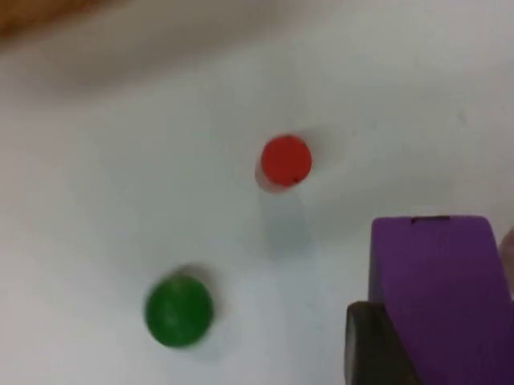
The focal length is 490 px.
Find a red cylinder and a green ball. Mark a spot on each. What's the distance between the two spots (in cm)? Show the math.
Red cylinder: at (285, 160), depth ≈ 27.8 cm
Green ball: at (177, 310), depth ≈ 29.3 cm
Difference in the image plane ≈ 10.9 cm
Depth difference = 29.3 - 27.8 = 1.5 cm
Distance = sqrt(difference in the image plane^2 + depth difference^2) = sqrt(10.9^2 + 1.5^2) = 11.0 cm
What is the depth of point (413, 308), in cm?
11.8
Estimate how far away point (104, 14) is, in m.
0.335
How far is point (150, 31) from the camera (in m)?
0.335
